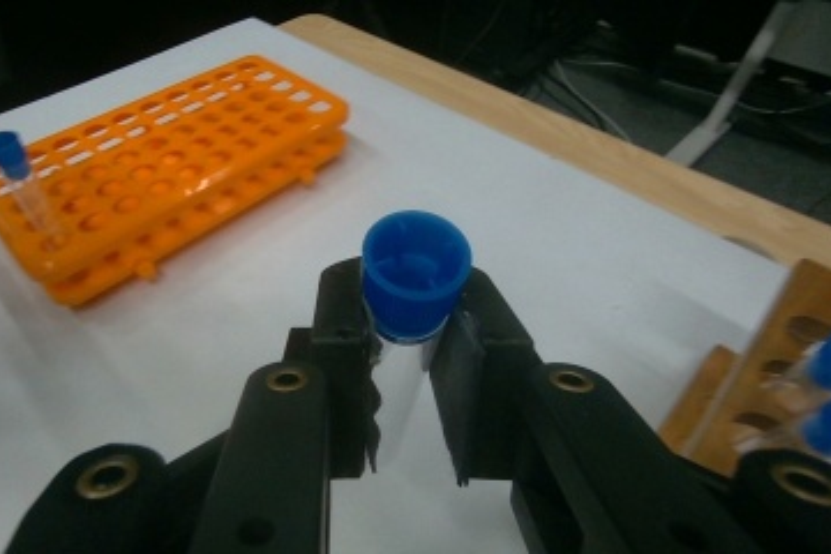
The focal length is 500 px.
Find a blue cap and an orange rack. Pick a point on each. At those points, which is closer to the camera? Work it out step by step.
Blue cap: pixel (3, 146), depth ≈ 23.1 cm
Orange rack: pixel (169, 165), depth ≈ 32.9 cm
Depths: 23.1 < 32.9
Closer to the camera: blue cap
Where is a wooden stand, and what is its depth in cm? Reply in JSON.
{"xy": [725, 409], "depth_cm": 17.5}
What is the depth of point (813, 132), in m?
1.50
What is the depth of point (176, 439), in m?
0.26
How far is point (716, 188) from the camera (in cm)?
41.6
